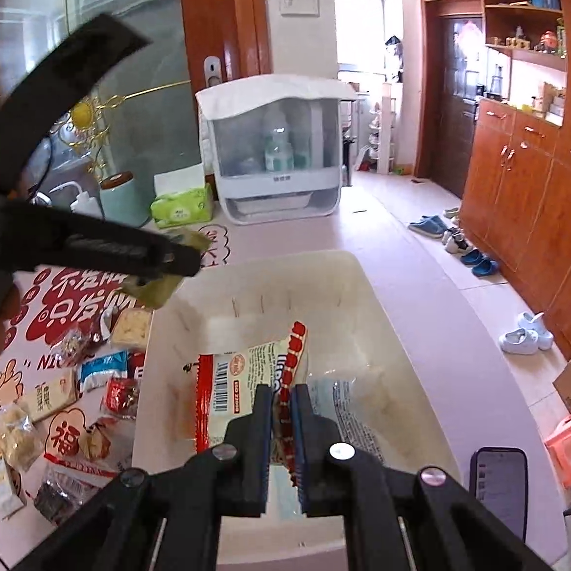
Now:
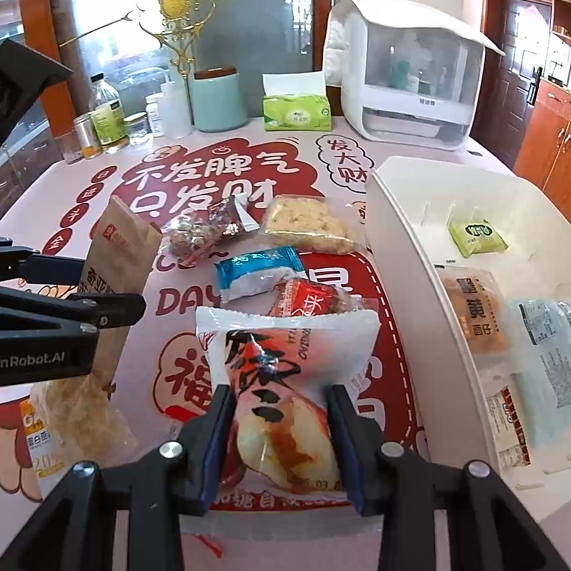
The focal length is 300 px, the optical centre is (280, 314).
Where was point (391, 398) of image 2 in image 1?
hidden
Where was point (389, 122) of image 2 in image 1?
[256, 204]
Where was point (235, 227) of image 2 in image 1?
[98, 336]
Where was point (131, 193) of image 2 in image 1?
[54, 299]
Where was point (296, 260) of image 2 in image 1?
[124, 362]
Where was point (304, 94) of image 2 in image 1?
[185, 190]
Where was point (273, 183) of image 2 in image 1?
hidden
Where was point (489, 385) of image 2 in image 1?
hidden
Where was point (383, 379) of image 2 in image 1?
hidden
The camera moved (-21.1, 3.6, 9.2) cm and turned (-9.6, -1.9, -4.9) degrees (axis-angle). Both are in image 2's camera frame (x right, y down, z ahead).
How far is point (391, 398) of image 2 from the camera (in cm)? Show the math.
Match in image 1: hidden, so can't triangulate
Depth by eye ≈ 20.7 cm
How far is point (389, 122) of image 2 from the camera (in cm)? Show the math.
Match in image 1: (256, 204)
Lens distortion: too large to triangulate
Depth by eye ≈ 44.1 cm
